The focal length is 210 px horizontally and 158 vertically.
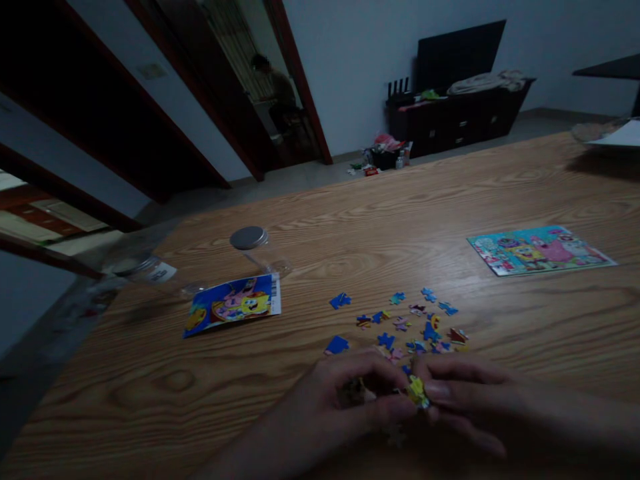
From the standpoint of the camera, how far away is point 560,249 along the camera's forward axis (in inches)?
10.98

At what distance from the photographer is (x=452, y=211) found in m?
0.401

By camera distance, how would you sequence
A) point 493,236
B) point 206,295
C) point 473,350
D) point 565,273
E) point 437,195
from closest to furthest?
1. point 473,350
2. point 565,273
3. point 493,236
4. point 206,295
5. point 437,195

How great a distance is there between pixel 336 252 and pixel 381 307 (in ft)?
0.518

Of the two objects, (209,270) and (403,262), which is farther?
(209,270)

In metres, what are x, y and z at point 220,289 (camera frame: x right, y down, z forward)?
(-0.179, 0.119, 0.402)

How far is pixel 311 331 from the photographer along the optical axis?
298mm

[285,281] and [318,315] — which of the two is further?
[285,281]

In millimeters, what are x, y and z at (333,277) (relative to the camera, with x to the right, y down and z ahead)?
(26, 86, 360)

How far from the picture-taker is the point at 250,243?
316 mm

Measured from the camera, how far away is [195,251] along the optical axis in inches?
20.89

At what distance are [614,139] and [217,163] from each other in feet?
8.799

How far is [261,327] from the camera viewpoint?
1.073ft

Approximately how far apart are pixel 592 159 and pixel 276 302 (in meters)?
0.806

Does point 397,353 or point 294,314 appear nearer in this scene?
point 397,353

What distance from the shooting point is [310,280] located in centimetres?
37.1

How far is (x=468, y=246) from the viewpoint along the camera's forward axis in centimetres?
33.0

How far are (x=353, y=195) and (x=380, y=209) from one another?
0.376 ft

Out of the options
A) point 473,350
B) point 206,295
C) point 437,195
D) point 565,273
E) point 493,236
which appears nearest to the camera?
point 473,350

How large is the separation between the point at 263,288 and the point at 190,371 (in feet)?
0.543

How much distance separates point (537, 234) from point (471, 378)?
330 mm

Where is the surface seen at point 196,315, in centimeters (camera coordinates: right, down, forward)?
(-20.4, 16.7, 37.3)

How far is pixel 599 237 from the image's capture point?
10.81 inches
